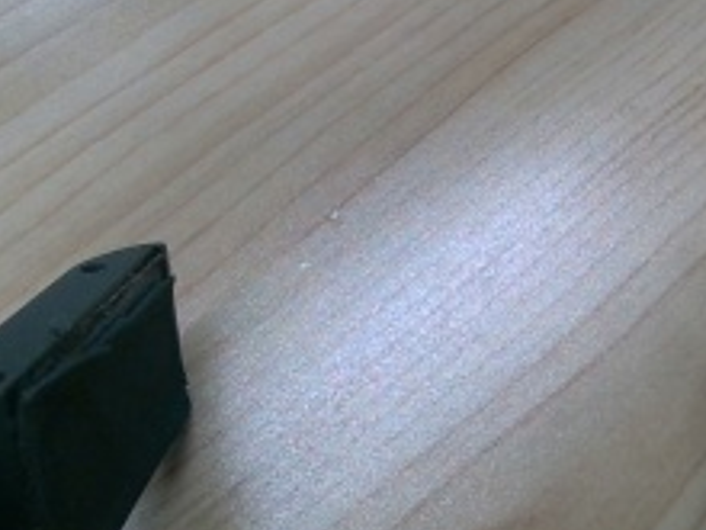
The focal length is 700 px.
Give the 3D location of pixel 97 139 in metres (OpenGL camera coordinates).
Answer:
(-0.043, 0.021, -0.125)

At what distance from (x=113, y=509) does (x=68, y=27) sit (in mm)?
97

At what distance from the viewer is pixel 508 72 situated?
0.13 m

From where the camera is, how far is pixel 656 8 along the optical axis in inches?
5.20

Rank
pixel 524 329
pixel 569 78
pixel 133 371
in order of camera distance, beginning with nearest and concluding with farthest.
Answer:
pixel 133 371 < pixel 524 329 < pixel 569 78

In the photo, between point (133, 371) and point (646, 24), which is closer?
point (133, 371)

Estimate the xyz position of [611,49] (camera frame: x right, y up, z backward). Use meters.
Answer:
(0.049, 0.040, -0.128)

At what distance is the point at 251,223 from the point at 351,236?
16mm

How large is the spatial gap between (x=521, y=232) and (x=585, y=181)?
0.01m

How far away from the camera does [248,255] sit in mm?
113

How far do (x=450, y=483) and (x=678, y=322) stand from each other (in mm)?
43

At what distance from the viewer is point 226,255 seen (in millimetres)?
113

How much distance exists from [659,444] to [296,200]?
0.07 m

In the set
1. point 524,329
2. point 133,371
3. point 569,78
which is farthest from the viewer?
point 569,78

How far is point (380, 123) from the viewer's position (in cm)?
12.3

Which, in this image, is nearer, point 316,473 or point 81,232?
point 316,473

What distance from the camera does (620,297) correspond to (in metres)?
0.10

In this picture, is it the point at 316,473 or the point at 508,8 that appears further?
the point at 508,8

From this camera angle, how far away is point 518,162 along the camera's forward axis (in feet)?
0.39

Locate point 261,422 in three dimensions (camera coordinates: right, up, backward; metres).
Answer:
(-0.013, -0.023, -0.101)

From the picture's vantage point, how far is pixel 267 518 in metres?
0.09

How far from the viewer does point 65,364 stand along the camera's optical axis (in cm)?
7.0
